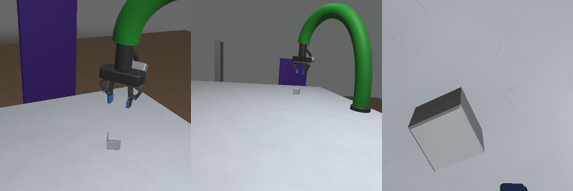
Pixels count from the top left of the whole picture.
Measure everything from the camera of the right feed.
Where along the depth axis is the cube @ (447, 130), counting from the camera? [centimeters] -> 19.3 cm
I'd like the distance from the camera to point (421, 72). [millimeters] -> 219 mm
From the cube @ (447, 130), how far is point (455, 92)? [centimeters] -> 3.3 cm
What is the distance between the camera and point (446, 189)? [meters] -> 0.255 m
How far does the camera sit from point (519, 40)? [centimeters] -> 21.5 cm
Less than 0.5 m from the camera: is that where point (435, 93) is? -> Yes
